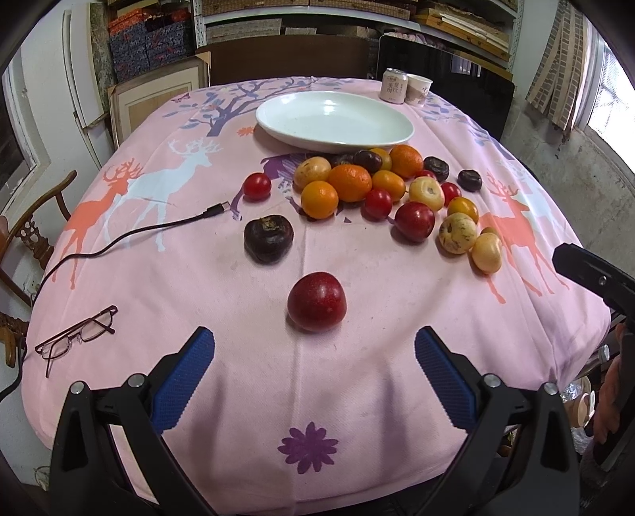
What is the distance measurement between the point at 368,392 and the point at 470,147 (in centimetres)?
46.6

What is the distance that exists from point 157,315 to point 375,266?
192mm

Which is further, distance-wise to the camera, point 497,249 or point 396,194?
point 396,194

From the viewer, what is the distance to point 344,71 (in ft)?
3.265

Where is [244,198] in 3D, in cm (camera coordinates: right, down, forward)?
(-7.7, -7.0, 25.7)

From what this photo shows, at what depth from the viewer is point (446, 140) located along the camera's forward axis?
1.253ft

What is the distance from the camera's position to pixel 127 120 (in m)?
0.900

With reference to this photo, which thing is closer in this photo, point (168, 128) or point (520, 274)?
point (520, 274)

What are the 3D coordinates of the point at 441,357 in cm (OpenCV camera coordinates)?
(5.1, 3.8, 8.2)

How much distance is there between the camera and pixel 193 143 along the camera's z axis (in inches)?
13.24

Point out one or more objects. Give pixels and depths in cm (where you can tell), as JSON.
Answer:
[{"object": "empty white plate", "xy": [335, 119], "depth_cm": 38.2}, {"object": "black cable", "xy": [127, 234]}, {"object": "paper cup", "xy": [418, 89], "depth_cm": 47.1}, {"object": "lone red plum", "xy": [316, 302], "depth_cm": 14.9}, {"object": "round table", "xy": [191, 302], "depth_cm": 17.9}, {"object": "dark fruit", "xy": [269, 239], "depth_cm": 19.8}]

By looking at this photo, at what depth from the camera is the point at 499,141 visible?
1175 mm

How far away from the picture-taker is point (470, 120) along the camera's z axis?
0.483 m

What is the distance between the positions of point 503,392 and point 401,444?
98 mm

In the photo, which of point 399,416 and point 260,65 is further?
point 260,65

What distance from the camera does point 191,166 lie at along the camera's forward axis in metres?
0.294

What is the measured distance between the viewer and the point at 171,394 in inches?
2.55

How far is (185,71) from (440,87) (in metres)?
2.228
